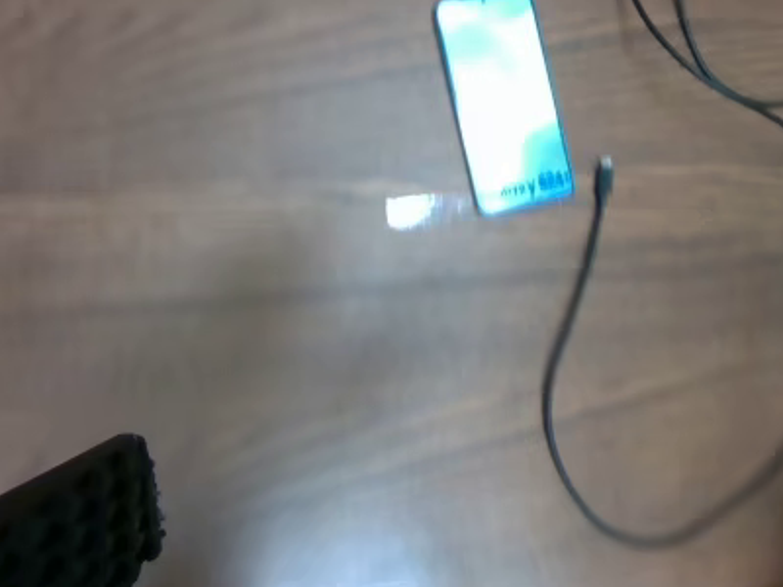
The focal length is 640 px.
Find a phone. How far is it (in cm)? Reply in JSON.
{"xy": [511, 134], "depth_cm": 46.8}
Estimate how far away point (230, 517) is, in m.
0.427
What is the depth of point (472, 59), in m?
0.462
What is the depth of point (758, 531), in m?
0.515
